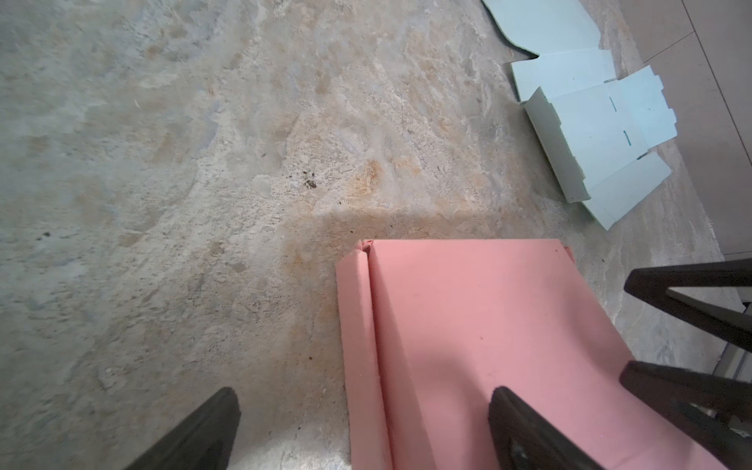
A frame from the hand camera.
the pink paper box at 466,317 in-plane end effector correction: right by 1.8 in, up by 0.5 in
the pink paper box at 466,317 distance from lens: 4.5 in
